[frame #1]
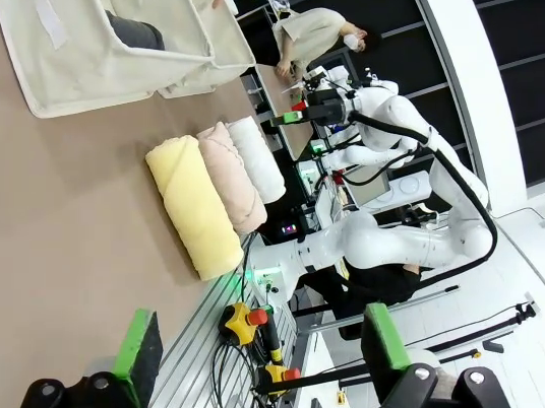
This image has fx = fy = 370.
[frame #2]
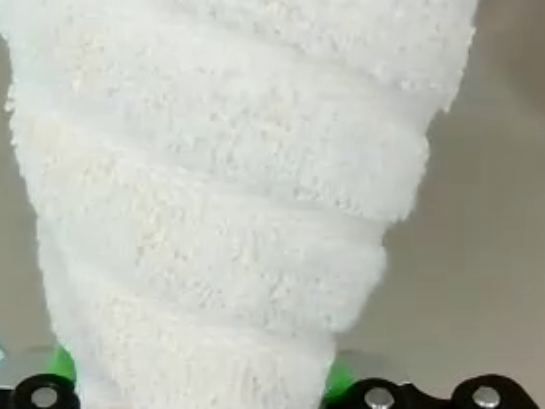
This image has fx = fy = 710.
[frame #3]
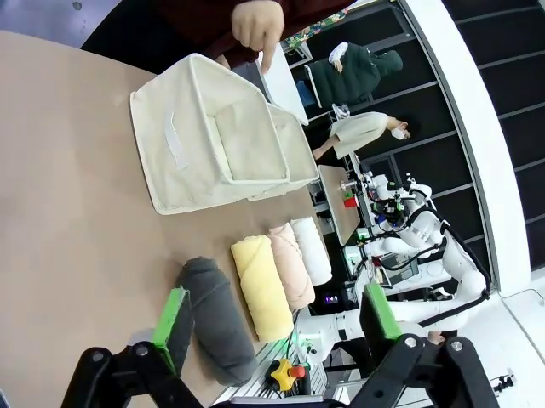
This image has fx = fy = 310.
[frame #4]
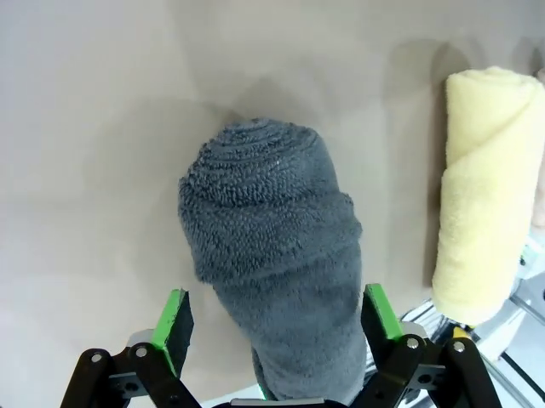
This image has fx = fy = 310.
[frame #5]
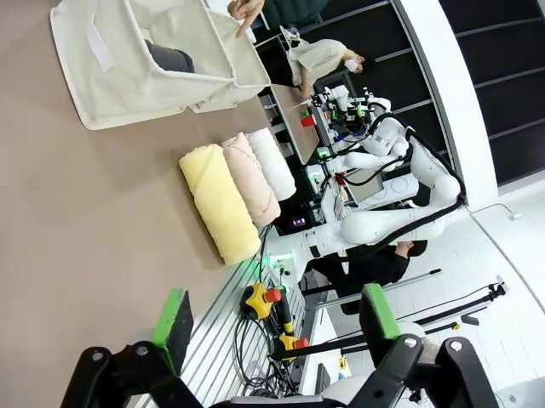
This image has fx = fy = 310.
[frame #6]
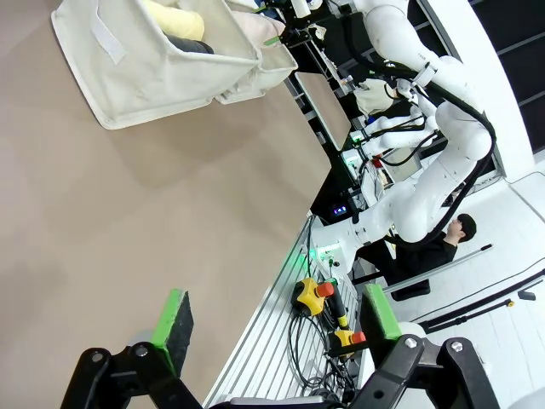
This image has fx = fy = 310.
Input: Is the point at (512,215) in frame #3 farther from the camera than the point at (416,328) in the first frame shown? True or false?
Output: True.
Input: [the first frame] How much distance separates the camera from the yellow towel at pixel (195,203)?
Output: 51.5 centimeters.
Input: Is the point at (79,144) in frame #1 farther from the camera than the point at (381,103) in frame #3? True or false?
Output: False.
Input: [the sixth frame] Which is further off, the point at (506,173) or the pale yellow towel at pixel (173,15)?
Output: The point at (506,173).
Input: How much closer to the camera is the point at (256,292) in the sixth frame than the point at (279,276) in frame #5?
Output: 59.4 centimeters.
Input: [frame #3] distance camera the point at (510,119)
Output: 337.8 centimeters.
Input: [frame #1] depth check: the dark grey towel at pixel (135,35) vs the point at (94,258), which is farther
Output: The dark grey towel at pixel (135,35).
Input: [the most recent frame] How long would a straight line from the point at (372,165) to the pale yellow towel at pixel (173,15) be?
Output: 220.3 centimeters.
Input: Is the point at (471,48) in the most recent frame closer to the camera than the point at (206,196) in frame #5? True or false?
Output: False.
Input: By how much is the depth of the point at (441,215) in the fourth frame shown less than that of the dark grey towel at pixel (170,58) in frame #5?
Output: 22.7 centimeters.
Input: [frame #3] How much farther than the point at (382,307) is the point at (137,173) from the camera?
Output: 32.2 centimeters.
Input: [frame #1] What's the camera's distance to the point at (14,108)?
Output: 31.2 centimeters.
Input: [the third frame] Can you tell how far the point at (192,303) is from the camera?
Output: 41.3 centimeters.
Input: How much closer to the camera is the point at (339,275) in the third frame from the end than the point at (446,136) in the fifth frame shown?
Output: 369.3 centimeters.
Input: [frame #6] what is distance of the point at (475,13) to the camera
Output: 294.2 centimeters.
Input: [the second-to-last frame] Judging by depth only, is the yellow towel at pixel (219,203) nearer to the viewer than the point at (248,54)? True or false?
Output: True.
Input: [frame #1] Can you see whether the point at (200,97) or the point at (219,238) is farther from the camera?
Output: The point at (200,97).
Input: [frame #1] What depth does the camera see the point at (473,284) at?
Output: 305.0 centimeters.
